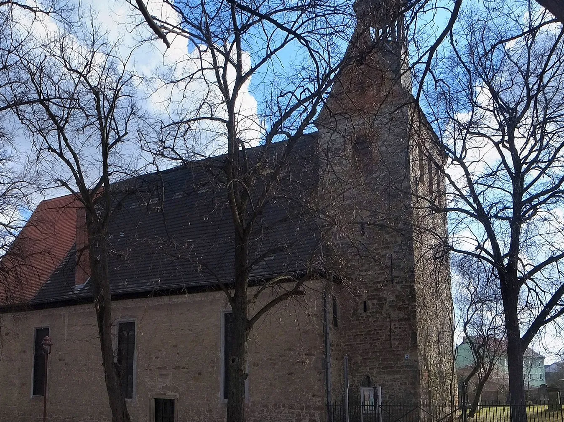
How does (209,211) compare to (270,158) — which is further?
(209,211)

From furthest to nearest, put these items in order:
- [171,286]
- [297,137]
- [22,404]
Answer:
[22,404] → [171,286] → [297,137]

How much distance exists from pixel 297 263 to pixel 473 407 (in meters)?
7.02

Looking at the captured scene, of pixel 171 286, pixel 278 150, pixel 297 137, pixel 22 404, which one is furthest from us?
pixel 22 404

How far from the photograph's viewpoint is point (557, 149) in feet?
62.7

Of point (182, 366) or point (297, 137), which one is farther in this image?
point (182, 366)

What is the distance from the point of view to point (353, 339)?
22.1 metres

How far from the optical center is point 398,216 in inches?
839

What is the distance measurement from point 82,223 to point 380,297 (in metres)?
11.0

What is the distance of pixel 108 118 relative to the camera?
16.3 metres

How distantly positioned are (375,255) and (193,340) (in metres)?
6.38

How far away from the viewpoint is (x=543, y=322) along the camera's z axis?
2031cm

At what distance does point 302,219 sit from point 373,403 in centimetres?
790

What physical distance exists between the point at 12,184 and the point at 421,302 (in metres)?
12.9

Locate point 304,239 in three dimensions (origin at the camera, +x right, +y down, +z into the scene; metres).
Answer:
(0.68, 0.87, 21.01)

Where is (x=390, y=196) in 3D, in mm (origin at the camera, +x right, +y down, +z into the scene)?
(3125, -429, 20424)

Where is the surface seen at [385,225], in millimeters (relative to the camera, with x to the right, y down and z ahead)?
(2649, 374, 18159)

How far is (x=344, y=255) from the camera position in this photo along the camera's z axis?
62.2ft

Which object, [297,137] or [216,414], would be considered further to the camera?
[216,414]

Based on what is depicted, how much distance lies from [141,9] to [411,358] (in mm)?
17529

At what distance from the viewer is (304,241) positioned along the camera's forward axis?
20.9m

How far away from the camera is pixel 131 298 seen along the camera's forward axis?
23.6m

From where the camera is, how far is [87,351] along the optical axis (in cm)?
2442
